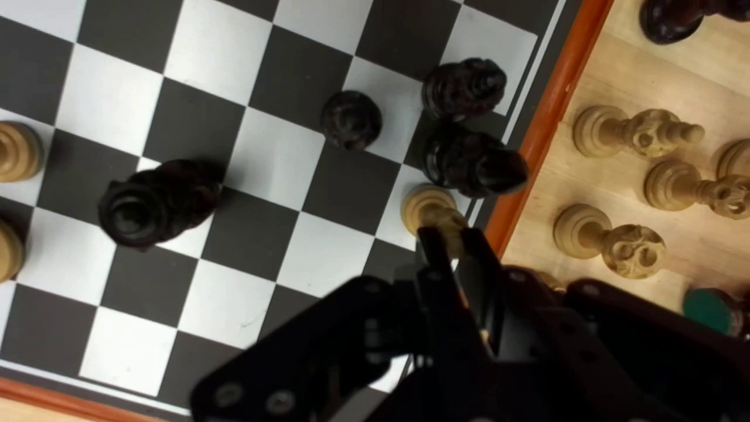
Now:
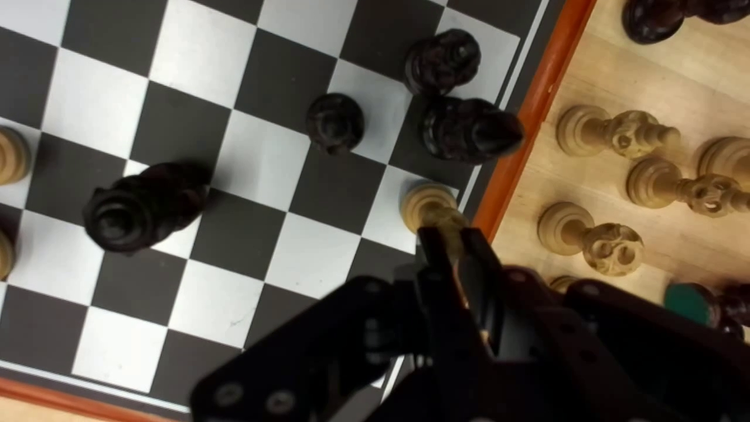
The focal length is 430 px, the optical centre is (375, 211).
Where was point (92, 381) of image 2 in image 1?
[100, 384]
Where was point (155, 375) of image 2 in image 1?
[163, 378]
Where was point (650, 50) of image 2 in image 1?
[668, 49]
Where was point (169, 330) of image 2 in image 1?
[178, 332]
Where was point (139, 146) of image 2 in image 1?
[153, 143]
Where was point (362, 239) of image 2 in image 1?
[376, 240]
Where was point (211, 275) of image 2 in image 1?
[222, 276]
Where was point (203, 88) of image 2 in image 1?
[217, 85]
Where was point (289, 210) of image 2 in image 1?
[302, 209]
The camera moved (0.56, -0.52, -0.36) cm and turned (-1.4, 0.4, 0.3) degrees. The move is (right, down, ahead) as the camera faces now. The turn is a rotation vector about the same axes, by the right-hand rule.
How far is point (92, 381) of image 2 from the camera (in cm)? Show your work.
In image 1: (100, 384)
Lens distortion: small
Without the rotation = (100, 384) rotated by (1.4, -0.4, -0.3) degrees = (99, 374)
Shift in x = 99 − 92 = 7 px, too small to triangulate
Estimated depth ≈ 22.8 cm
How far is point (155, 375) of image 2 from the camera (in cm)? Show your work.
In image 1: (163, 378)
Lens distortion: small
Without the rotation = (163, 378) rotated by (1.4, -0.4, -0.3) degrees = (162, 368)
Shift in x = 162 − 155 = 7 px, too small to triangulate
Estimated depth ≈ 22.9 cm
